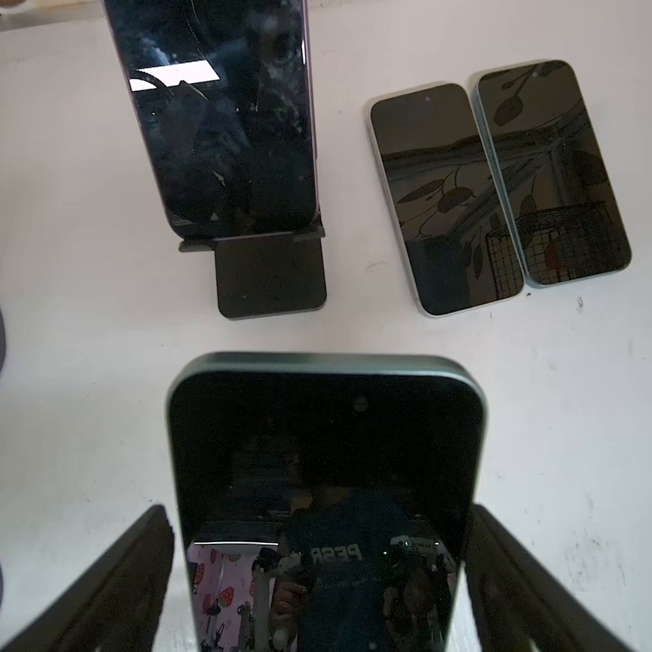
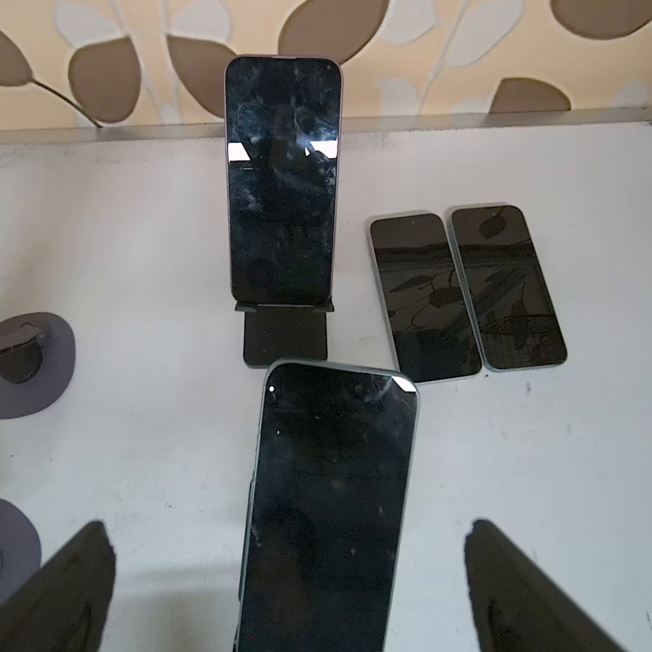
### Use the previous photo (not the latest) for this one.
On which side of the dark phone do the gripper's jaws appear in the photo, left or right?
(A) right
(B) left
A

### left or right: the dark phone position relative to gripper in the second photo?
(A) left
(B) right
B

